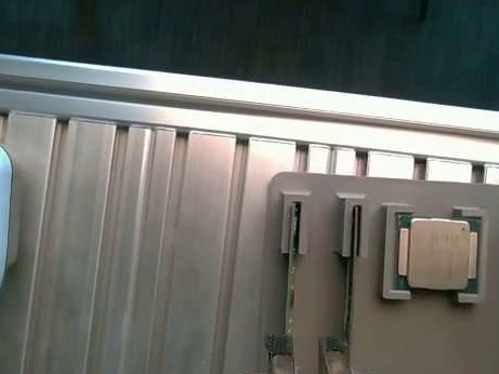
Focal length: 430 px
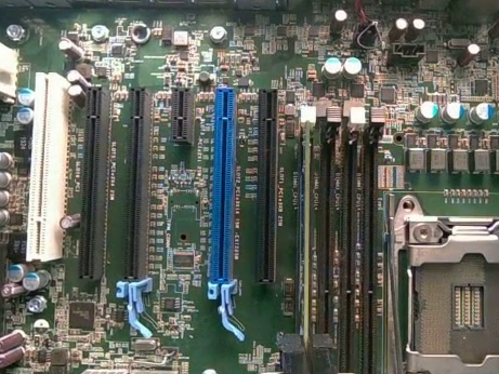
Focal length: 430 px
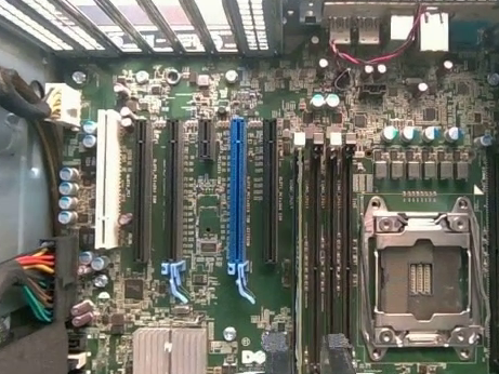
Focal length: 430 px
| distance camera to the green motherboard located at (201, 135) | 11 inches |
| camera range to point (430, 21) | 9 inches |
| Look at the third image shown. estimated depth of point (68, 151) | 11 inches |
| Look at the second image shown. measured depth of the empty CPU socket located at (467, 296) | 8 inches |
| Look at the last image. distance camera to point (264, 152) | 11 inches |
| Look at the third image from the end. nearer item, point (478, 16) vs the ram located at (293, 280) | the ram located at (293, 280) |
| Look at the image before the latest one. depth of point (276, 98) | 8 inches |
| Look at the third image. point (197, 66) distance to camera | 11 inches |
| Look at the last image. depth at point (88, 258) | 11 inches |
